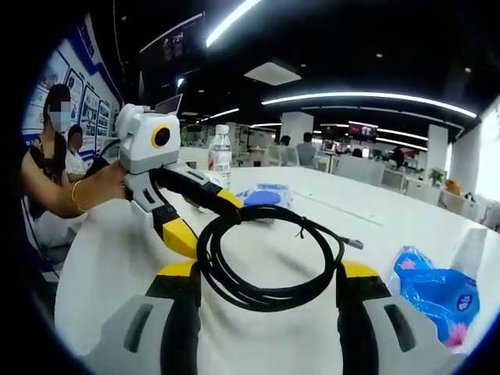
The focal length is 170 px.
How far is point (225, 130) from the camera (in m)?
0.384
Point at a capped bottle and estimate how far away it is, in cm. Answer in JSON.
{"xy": [219, 156], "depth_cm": 37.9}
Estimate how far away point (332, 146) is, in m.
3.652
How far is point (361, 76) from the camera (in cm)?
259.9
